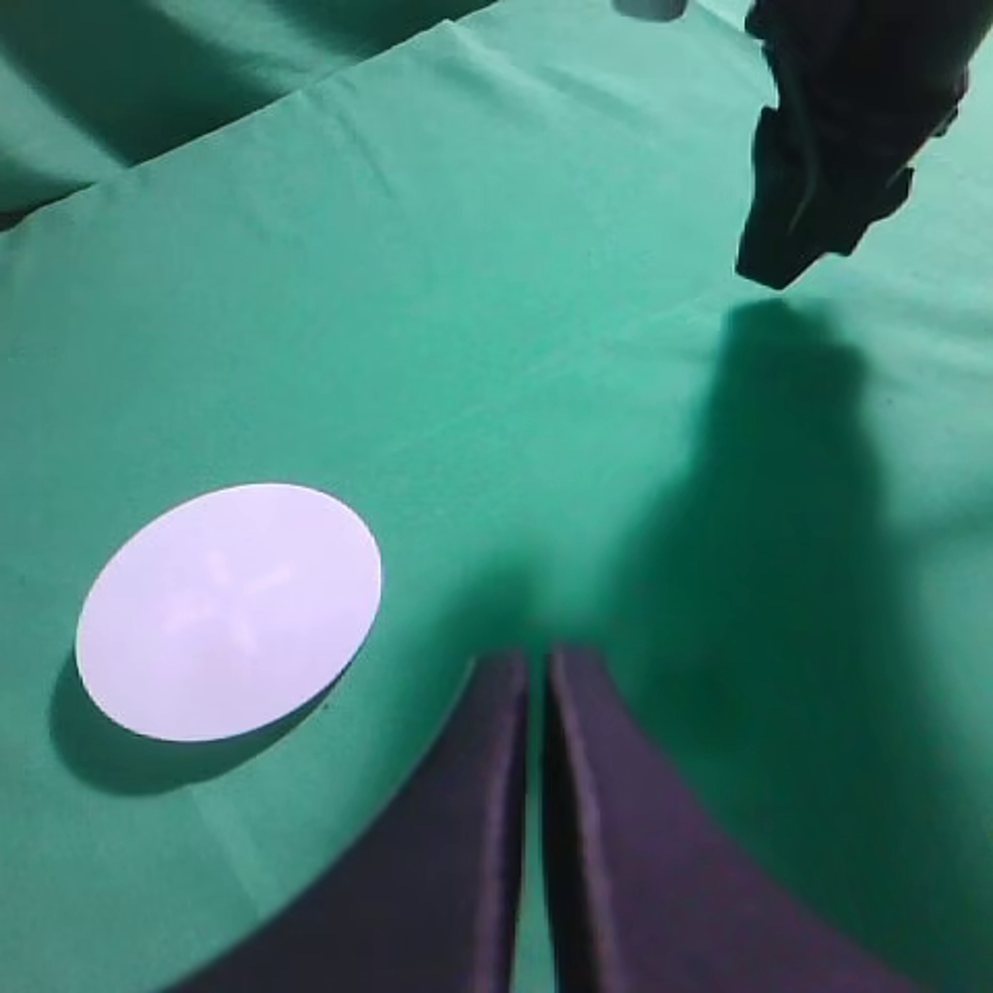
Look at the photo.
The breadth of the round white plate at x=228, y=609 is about 11.8 cm.
